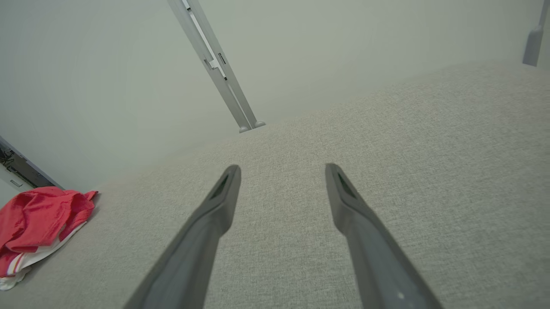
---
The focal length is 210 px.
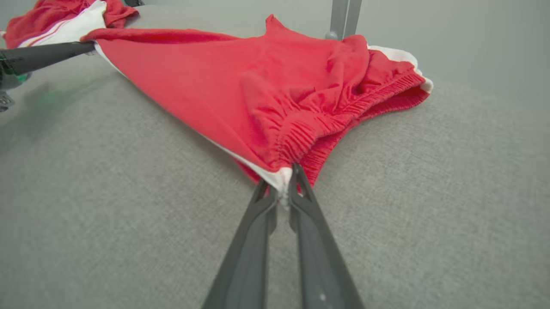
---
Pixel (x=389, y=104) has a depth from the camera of 193mm.
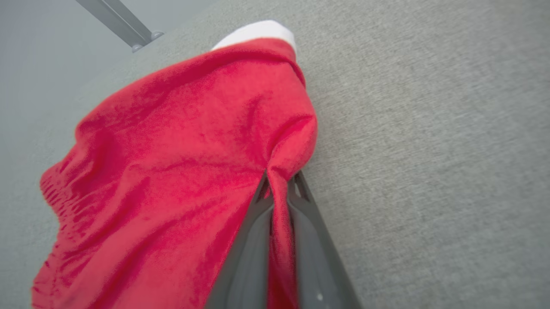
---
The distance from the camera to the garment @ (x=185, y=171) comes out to 125mm.
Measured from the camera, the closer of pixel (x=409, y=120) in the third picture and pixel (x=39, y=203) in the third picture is pixel (x=409, y=120) in the third picture.
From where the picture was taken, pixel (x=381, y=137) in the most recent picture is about 117mm away.
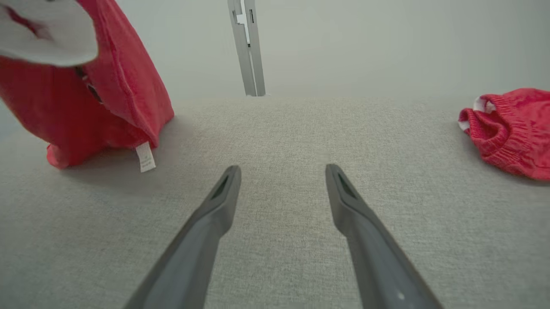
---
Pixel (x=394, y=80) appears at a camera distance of 679mm.
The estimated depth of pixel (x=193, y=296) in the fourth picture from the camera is 59mm.
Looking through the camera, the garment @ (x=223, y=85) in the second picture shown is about 201mm away.
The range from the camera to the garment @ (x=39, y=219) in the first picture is 378mm.
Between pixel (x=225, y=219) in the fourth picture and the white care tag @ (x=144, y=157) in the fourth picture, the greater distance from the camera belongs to the white care tag @ (x=144, y=157) in the fourth picture.
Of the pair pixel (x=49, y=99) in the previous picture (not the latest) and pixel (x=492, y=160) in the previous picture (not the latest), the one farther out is pixel (x=49, y=99) in the previous picture (not the latest).
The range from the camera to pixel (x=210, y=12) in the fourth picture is 642mm.
